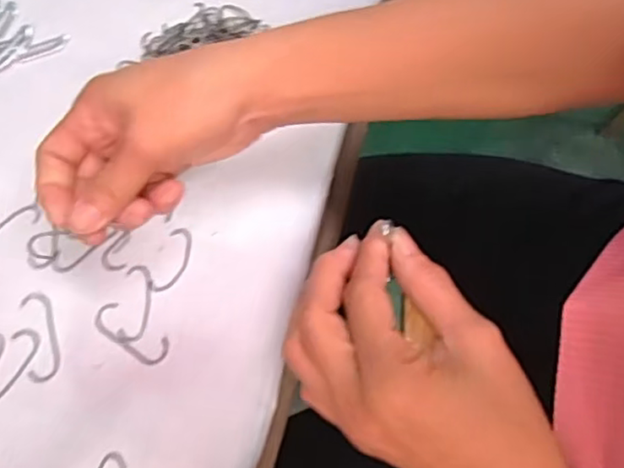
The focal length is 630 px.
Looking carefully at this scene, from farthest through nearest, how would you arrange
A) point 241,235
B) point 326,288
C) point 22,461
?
point 241,235 → point 22,461 → point 326,288

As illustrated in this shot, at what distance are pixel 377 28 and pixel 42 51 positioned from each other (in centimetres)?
25.0

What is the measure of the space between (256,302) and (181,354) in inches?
1.95

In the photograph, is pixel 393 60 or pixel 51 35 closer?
pixel 393 60

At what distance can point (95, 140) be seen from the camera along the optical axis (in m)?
0.295

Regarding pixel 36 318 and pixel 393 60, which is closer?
pixel 393 60

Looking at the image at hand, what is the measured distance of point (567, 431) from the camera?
12.73 inches

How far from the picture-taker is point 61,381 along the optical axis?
13.23 inches

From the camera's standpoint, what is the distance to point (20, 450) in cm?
32.1

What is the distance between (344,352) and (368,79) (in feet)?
0.406

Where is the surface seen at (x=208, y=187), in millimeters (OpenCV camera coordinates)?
(-63, -29, 379)

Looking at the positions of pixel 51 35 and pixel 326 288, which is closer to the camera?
pixel 326 288

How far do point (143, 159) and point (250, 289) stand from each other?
0.115m

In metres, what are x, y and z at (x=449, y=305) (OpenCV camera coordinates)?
(0.056, 0.029, 0.266)

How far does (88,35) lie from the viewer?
418mm

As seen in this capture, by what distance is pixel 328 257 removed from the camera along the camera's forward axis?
285 millimetres

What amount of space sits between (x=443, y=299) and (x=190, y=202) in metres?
0.174

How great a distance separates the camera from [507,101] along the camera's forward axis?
0.310 meters

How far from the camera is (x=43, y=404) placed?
1.086ft

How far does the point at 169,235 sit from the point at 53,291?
71 millimetres

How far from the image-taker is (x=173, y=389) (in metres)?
0.337

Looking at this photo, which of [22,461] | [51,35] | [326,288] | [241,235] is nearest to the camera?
[326,288]

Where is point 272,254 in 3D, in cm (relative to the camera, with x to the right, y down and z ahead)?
(-2.4, 1.1, 37.4)
